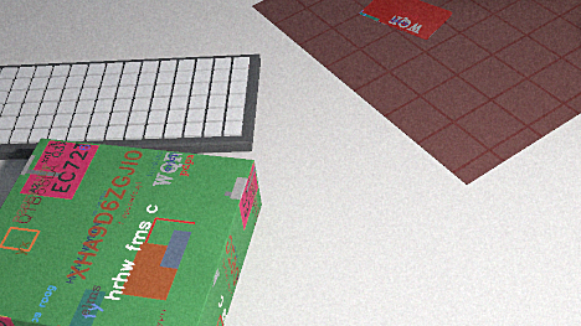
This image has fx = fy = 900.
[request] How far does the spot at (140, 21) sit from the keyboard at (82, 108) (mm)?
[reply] 162 mm.
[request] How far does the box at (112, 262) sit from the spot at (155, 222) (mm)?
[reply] 48 mm.
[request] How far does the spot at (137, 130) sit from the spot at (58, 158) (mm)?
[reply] 98 mm.
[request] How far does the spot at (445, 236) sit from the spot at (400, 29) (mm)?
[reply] 278 mm.
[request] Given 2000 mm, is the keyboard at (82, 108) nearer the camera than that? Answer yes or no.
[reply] Yes.
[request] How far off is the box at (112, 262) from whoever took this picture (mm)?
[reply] 690 mm.
